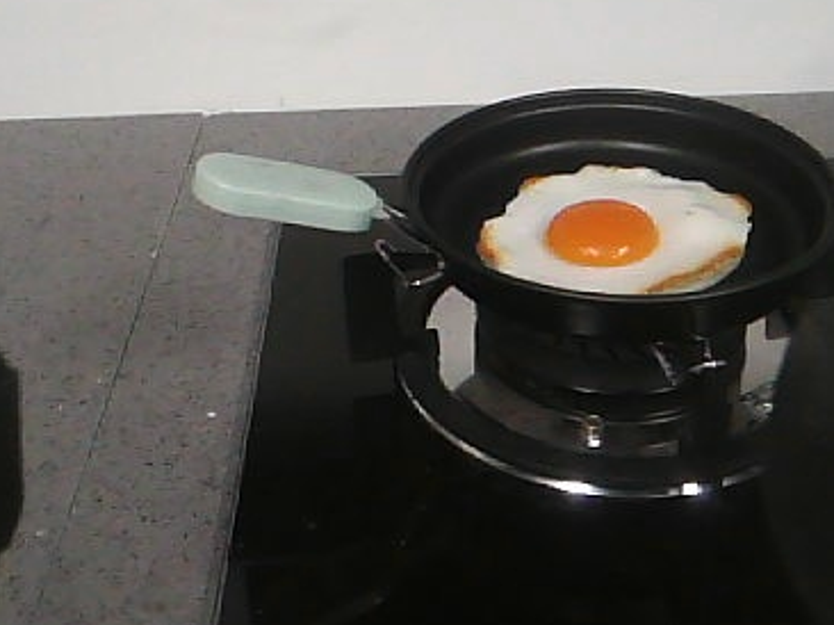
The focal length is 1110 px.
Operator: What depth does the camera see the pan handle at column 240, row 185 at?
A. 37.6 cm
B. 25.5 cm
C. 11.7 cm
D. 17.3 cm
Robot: A. 37.6 cm
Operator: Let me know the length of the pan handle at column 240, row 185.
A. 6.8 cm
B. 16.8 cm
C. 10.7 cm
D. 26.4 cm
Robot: A. 6.8 cm
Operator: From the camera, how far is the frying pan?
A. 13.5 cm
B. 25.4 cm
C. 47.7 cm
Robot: C. 47.7 cm
